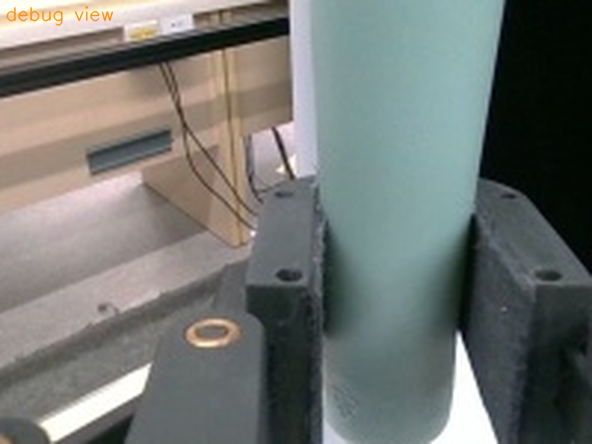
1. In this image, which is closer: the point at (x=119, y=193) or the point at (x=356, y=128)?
The point at (x=356, y=128)
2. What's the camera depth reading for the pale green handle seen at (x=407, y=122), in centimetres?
8.5 centimeters
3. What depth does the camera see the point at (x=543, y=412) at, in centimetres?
8.3 centimeters
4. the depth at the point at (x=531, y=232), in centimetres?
8.9 centimeters
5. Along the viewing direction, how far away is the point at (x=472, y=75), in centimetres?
8.5 centimeters
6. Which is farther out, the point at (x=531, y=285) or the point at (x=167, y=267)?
The point at (x=167, y=267)
